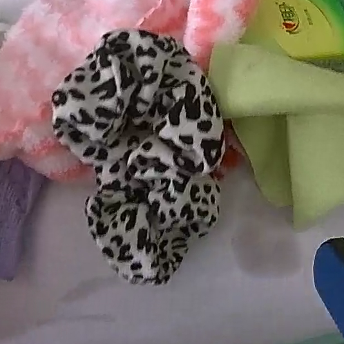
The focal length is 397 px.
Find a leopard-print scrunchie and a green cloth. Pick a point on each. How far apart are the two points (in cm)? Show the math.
Leopard-print scrunchie: at (145, 145), depth ≈ 14.3 cm
Green cloth: at (325, 120), depth ≈ 12.9 cm
Difference in the image plane ≈ 6.4 cm
Depth difference = 14.3 − 12.9 = 1.4 cm
Distance = √(difference in the image plane² + depth difference²) = √(6.4² + 1.4²) = 6.6 cm
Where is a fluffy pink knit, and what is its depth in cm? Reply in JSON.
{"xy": [62, 55], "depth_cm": 18.3}
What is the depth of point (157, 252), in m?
0.14
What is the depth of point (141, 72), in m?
0.13
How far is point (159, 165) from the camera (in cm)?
14.1
